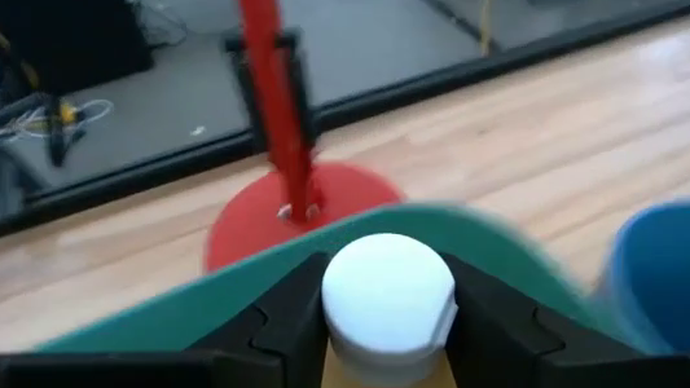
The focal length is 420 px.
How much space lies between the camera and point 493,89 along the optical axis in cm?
42.1

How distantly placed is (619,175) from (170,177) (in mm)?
370

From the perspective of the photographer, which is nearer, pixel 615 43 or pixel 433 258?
pixel 433 258

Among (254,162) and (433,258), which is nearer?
(433,258)

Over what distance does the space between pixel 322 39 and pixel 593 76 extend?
199.6 centimetres

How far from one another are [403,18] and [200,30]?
47.03 inches

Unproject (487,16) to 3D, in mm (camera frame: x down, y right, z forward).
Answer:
(-960, 769, 2264)

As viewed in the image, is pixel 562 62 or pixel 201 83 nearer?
pixel 562 62

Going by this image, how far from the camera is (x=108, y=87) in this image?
2.14 metres

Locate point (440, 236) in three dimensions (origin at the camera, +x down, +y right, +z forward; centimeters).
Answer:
(1.7, 3.9, 17.0)

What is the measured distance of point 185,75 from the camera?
2156mm

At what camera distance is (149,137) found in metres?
1.82

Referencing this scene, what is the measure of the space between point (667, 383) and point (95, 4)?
7.994 feet

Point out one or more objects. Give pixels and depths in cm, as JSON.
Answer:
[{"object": "white-capped yellow bottle", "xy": [389, 294], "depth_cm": 8.6}]

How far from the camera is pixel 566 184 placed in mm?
327

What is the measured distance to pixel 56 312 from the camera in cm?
28.6

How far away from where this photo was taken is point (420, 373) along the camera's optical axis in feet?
0.28

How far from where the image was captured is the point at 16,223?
0.33 metres
